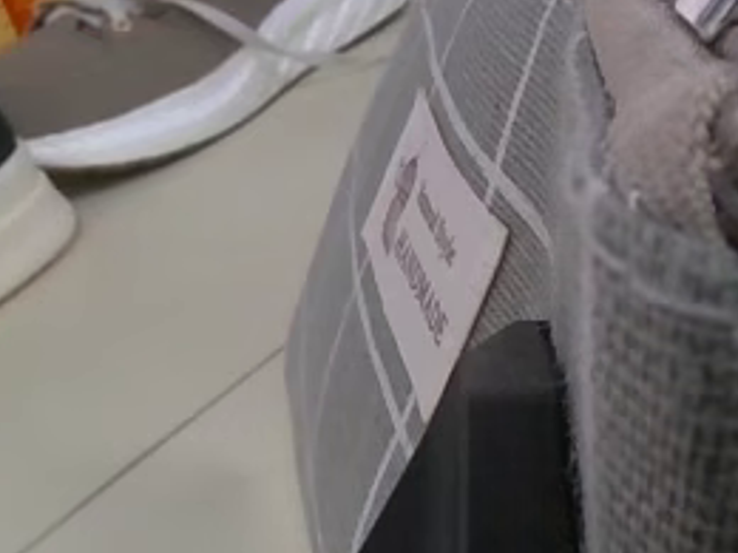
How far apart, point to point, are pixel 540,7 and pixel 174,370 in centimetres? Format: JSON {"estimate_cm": 21.8}
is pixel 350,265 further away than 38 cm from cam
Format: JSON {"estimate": false}
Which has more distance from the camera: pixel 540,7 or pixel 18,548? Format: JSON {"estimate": "pixel 18,548"}
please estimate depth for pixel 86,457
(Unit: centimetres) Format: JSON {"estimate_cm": 30.0}
